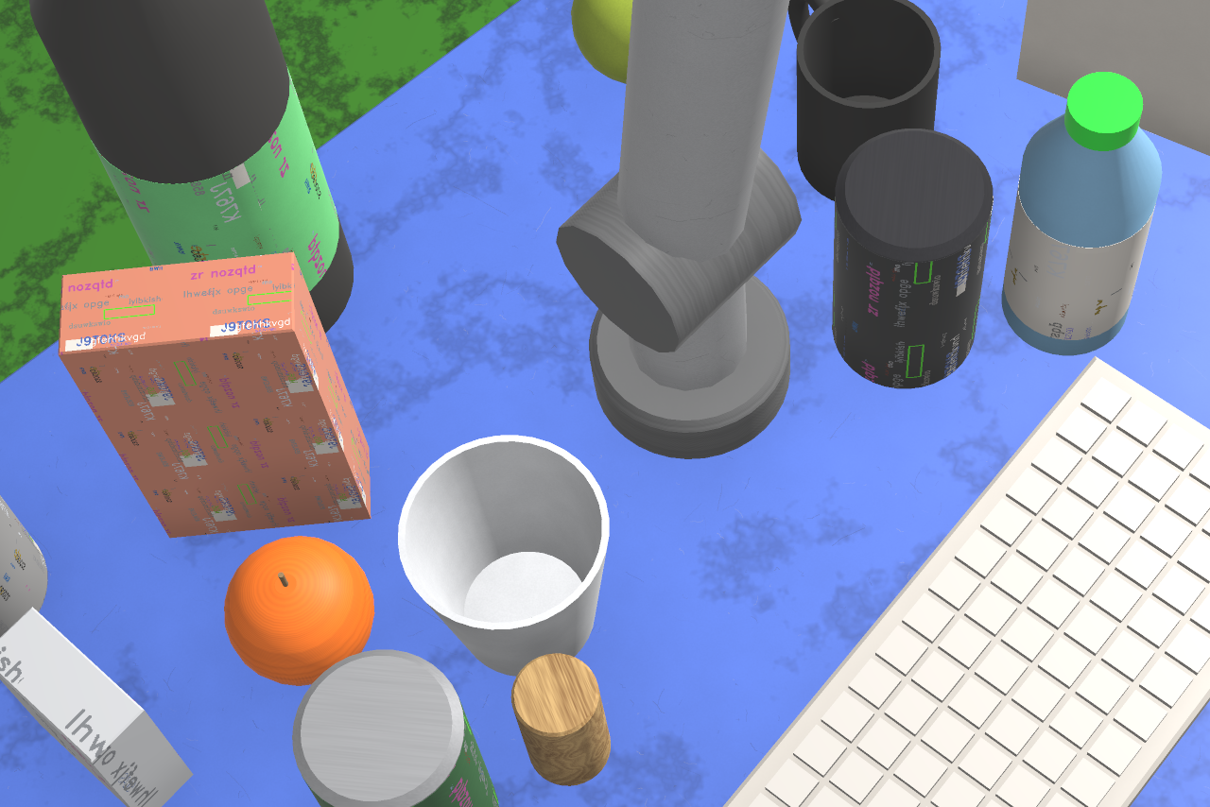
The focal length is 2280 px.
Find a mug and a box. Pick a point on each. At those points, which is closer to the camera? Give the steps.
Mug: pixel (859, 70), depth ≈ 110.0 cm
Box: pixel (218, 393), depth ≈ 92.2 cm
Compare the depths: 92.2 < 110.0
Closer to the camera: box
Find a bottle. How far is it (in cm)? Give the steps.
Position in the image: (1081, 219)
Edges: (1016, 200), (1148, 226)
Apparent size = √((1148 - 1016)² + (226 - 200)²) = 135 px
Real size ≈ 5.6 cm
Distance = focal length × real size / apparent size = 2280 × 5.6 / 135 = 94.6 cm
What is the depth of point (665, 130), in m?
0.818
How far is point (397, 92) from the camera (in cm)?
114.7
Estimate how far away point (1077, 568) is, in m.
0.983
